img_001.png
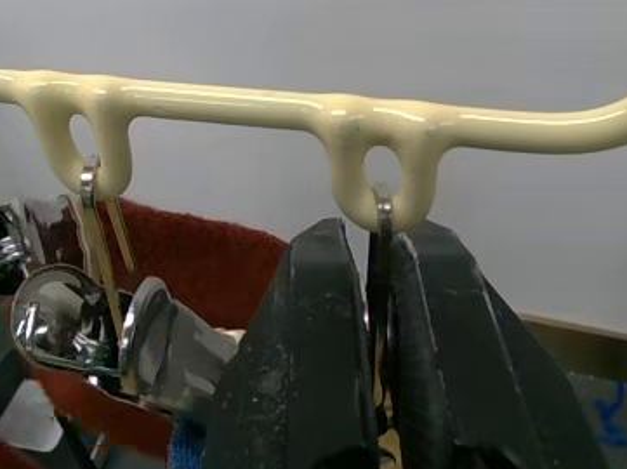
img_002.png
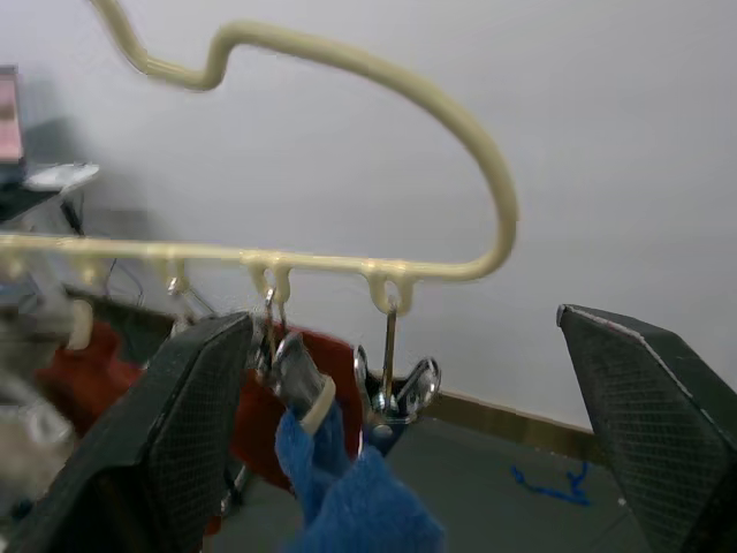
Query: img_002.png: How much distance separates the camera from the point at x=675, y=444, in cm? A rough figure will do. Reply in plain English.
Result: It's about 7cm away.
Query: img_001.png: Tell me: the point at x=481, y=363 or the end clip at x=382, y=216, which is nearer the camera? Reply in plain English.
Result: It's the point at x=481, y=363.
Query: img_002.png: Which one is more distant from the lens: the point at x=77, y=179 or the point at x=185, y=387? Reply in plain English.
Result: I'd go with the point at x=77, y=179.
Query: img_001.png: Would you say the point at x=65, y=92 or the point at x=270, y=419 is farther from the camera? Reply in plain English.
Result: The point at x=65, y=92, by depth.
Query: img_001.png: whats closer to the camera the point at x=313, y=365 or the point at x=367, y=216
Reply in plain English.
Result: Looks like the point at x=313, y=365.
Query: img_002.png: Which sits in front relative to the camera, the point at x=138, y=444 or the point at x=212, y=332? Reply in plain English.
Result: The point at x=138, y=444 is closer.
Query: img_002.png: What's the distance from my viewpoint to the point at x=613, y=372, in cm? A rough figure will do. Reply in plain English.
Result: Somewhere near 8cm.
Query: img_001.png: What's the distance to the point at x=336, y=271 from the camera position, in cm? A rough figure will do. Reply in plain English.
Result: That's 8cm.
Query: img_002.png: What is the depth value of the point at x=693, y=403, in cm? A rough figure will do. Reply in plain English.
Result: I'd say 6cm.
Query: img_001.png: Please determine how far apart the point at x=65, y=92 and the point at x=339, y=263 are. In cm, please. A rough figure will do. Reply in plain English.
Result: 5cm
